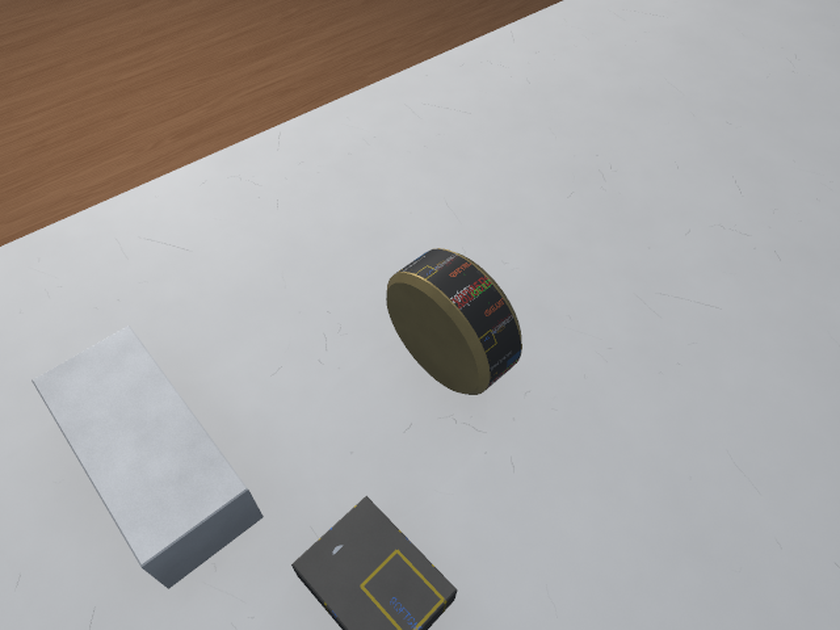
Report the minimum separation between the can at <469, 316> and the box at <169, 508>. 0.125 m
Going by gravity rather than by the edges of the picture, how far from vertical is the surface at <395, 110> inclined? 90 deg
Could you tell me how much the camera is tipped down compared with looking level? 54 deg
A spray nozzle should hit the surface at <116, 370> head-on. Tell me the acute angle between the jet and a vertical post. 0 deg
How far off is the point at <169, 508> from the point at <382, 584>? 0.109 m
